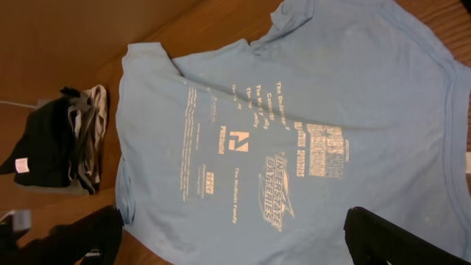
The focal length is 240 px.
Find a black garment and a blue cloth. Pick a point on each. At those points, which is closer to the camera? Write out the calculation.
Black garment: pixel (45, 146), depth ≈ 56.7 cm
Blue cloth: pixel (288, 128), depth ≈ 41.4 cm
Compare the depths: 41.4 < 56.7
Closer: blue cloth
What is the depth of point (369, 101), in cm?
35.7
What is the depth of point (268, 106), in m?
0.439
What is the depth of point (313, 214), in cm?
37.2
